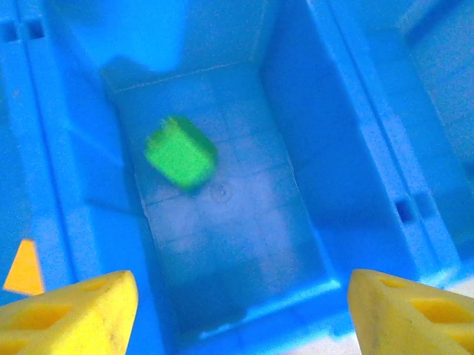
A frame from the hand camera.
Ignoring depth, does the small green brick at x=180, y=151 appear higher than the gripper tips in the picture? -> yes
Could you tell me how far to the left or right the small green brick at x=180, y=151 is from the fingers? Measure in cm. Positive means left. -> 4.2
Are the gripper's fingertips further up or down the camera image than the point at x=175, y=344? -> up
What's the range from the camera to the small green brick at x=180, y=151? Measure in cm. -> 20.3
